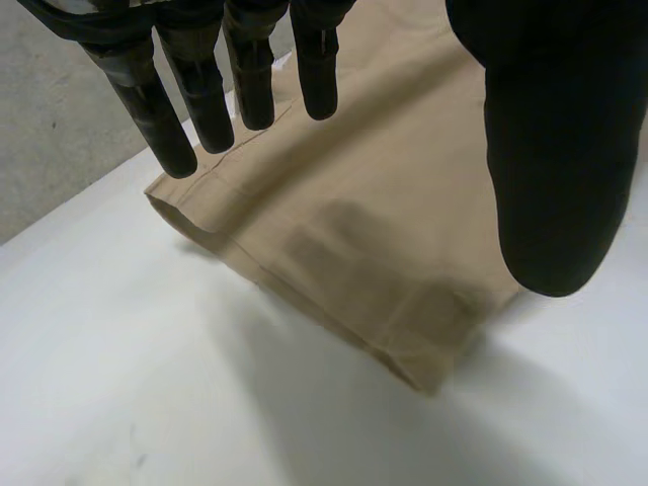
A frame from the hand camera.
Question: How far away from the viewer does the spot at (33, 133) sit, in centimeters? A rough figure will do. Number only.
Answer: 59

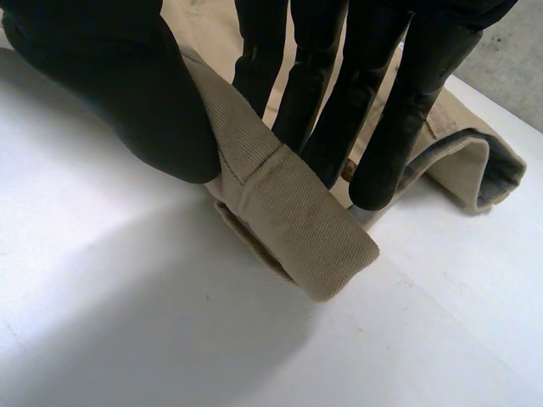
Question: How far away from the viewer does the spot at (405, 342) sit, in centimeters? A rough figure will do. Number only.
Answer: 16

